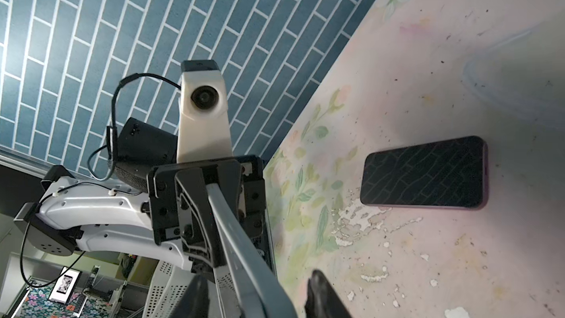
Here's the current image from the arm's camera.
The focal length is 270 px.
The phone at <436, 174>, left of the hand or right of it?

right

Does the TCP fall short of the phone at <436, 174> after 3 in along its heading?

yep

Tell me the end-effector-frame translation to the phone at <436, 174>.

8.0 in right, 3.3 in down, 7.1 in forward

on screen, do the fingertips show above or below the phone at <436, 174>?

below

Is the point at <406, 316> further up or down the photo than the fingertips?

down

